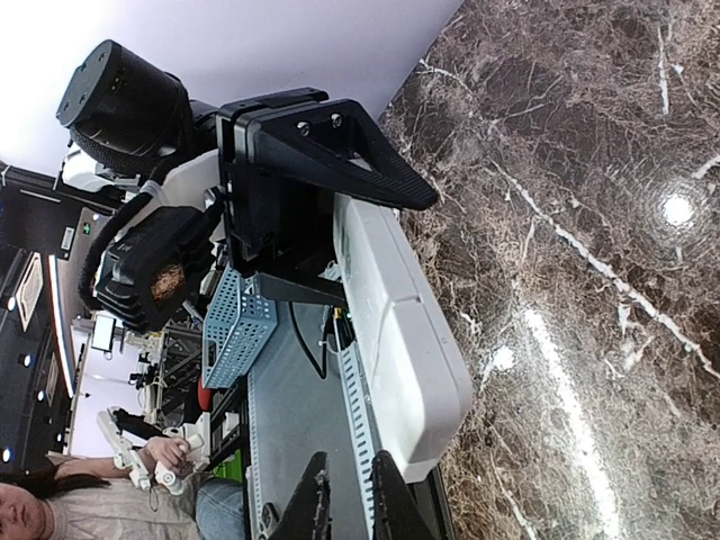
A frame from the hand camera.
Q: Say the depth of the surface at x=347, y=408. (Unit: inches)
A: 18.0in
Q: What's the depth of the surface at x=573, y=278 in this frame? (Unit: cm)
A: 24.9cm
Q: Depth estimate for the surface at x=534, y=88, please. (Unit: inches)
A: 12.2in
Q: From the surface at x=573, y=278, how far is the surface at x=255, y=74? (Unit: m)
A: 0.504m
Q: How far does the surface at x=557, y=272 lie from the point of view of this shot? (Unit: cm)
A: 26.1cm
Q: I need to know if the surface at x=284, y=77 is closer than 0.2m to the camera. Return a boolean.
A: false
